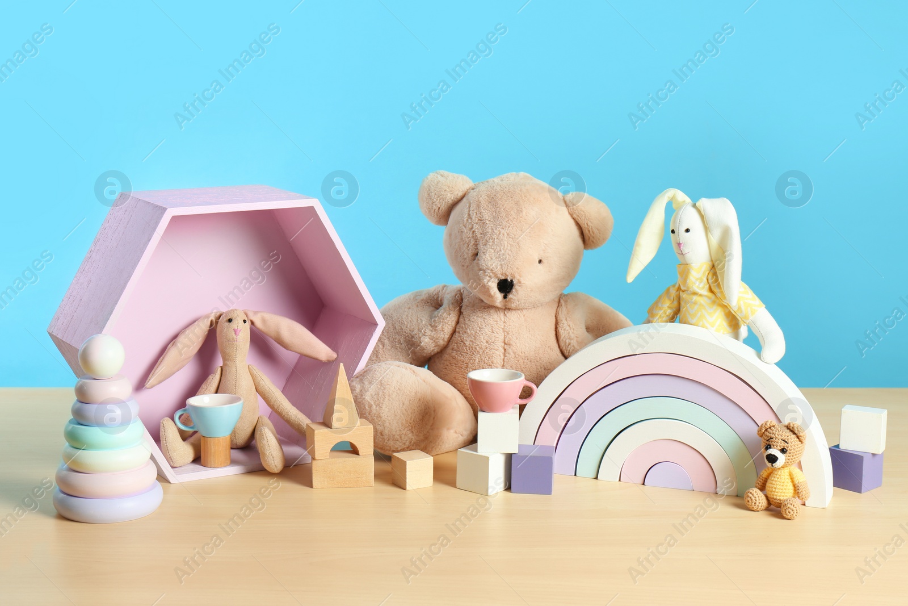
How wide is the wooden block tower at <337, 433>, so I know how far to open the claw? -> I'd estimate 0.2 ft.
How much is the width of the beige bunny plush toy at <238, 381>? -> Looks like 0.6 ft.
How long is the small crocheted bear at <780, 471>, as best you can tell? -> Probably 0.3 ft.
